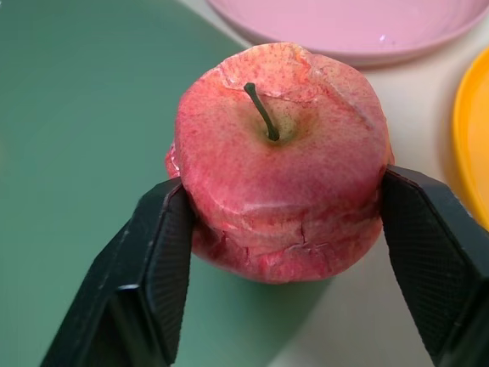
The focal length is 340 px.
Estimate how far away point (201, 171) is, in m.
0.084
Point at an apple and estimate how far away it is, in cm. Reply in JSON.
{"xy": [281, 154], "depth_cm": 8.4}
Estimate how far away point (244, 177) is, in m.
0.080
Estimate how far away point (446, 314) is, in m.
0.065
